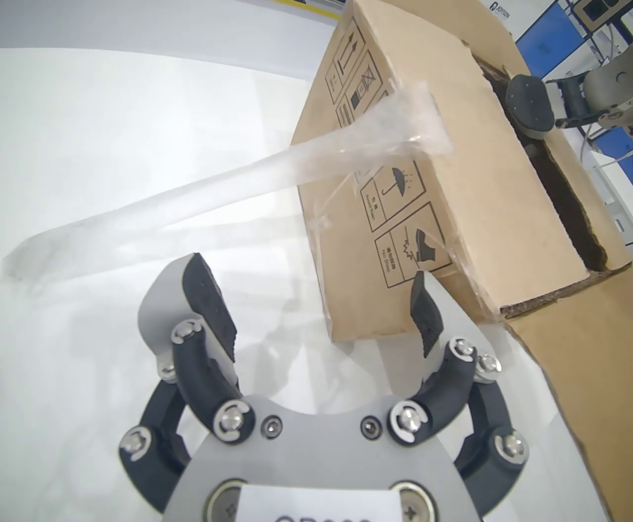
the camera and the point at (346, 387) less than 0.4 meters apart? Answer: Yes.
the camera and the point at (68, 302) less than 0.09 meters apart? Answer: No.
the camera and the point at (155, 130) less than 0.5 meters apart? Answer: Yes.
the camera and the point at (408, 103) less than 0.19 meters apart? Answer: Yes.
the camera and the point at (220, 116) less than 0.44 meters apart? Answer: Yes.
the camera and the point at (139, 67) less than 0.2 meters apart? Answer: No.
